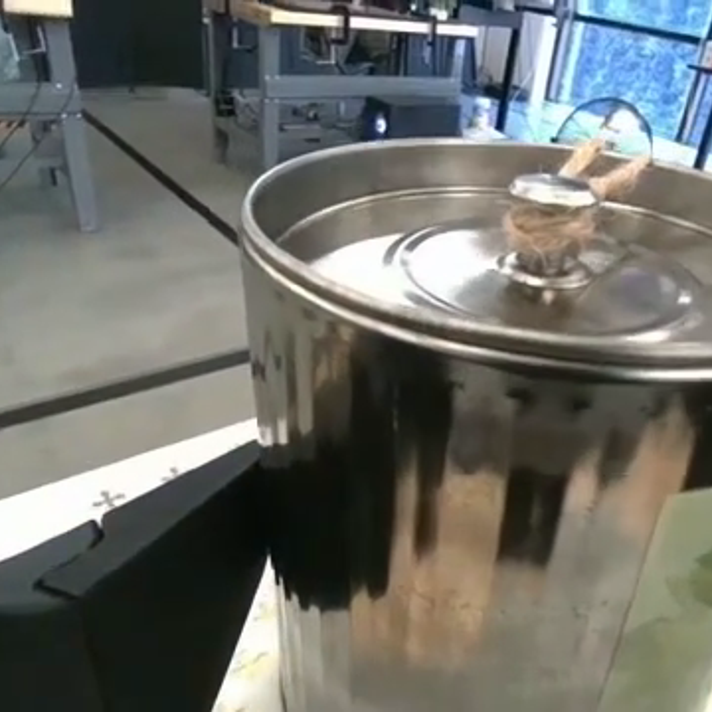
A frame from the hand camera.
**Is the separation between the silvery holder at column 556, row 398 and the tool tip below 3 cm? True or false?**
False

